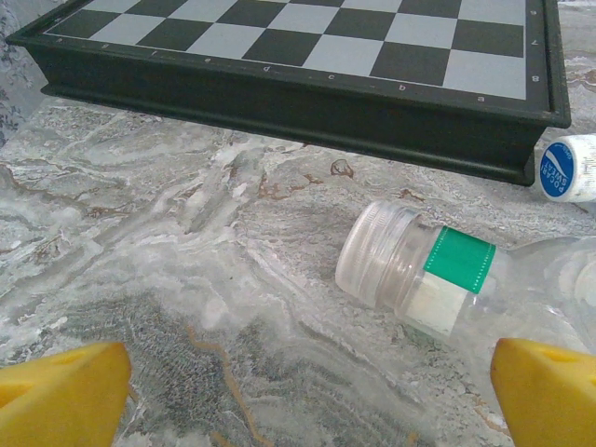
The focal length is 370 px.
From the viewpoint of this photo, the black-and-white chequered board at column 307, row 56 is 219 millimeters away.
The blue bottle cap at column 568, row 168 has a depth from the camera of 156 millimeters.
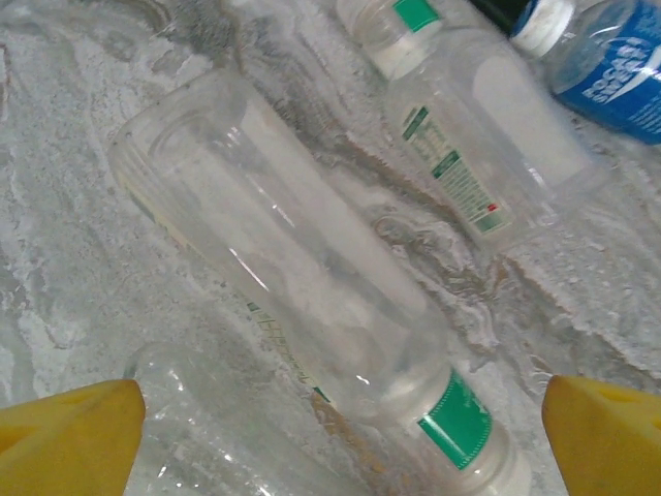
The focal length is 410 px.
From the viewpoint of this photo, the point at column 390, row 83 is 211 millimeters away.
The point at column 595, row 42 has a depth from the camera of 223 millimeters.
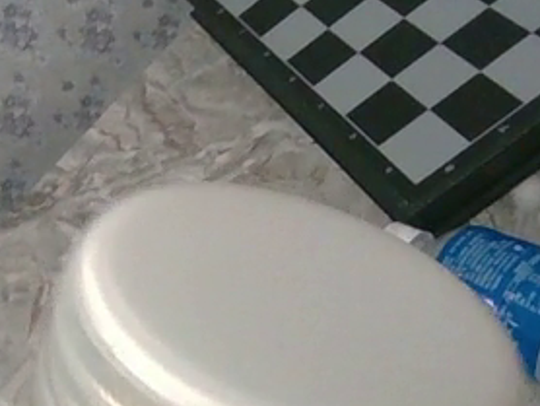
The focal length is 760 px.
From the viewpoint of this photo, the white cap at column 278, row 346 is 62 millimeters away.
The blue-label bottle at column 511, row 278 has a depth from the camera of 408 millimeters.
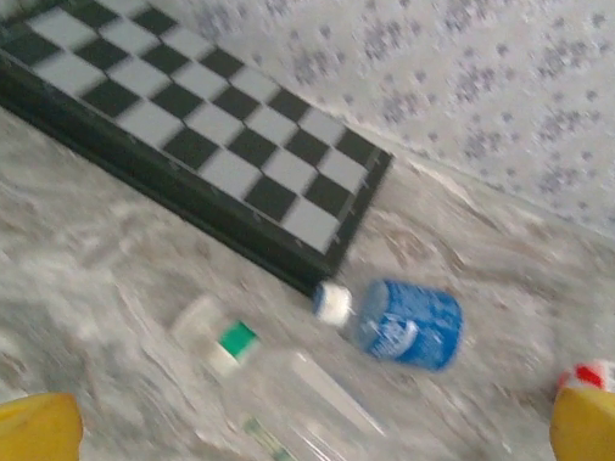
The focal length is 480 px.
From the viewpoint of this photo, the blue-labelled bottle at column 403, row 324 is 361 millimeters away.
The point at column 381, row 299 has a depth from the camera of 368 millimeters.
